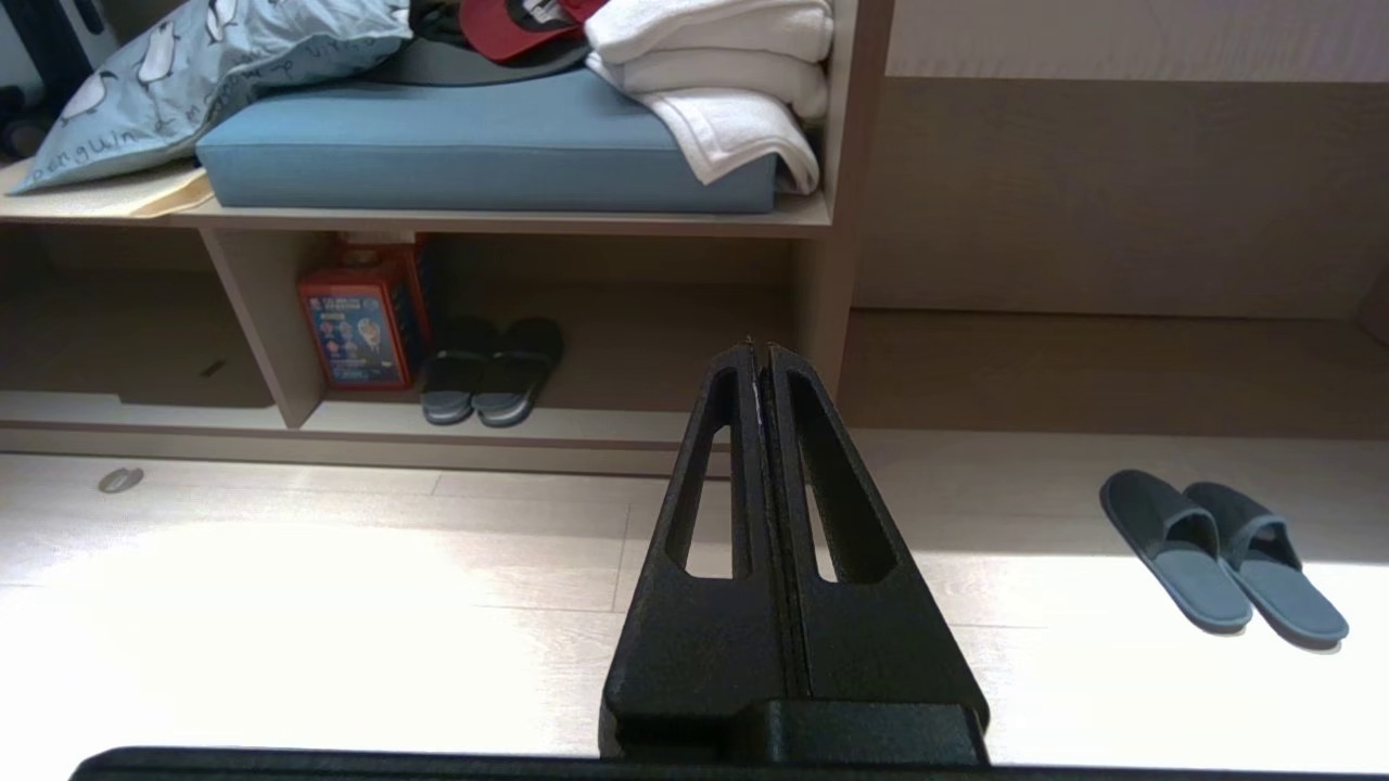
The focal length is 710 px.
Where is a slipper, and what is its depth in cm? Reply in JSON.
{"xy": [1164, 524], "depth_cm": 97.4}
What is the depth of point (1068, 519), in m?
1.059
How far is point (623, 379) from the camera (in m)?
1.216
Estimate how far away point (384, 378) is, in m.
1.167
